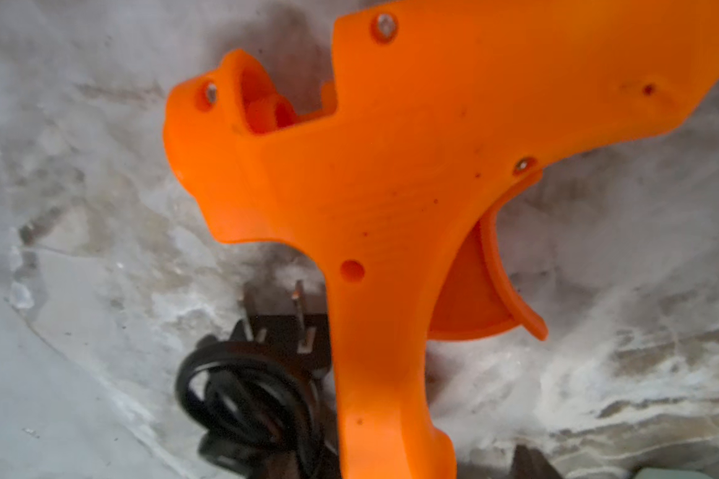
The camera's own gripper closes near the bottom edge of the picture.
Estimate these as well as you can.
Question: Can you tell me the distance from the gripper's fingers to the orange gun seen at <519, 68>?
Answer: About 8.2 centimetres.

